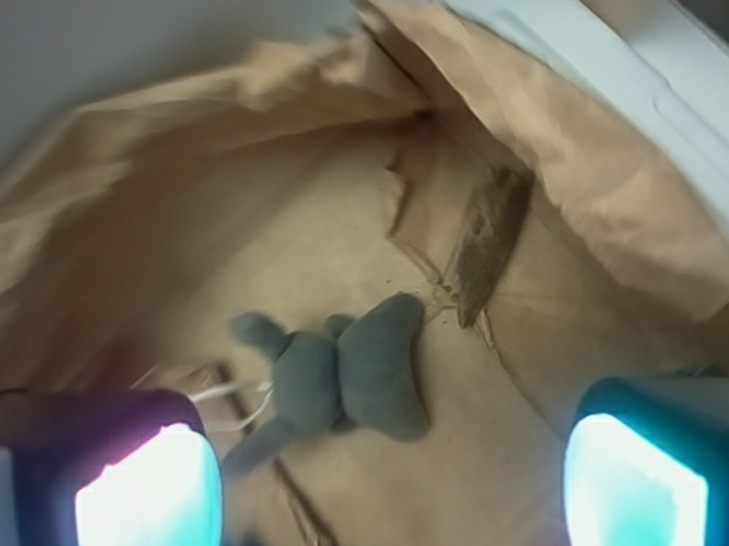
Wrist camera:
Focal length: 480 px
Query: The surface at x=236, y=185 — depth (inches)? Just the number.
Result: 7.8
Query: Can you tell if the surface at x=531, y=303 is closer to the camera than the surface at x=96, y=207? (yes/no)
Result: No
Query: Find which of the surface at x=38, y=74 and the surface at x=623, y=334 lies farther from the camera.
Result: surface at x=623, y=334
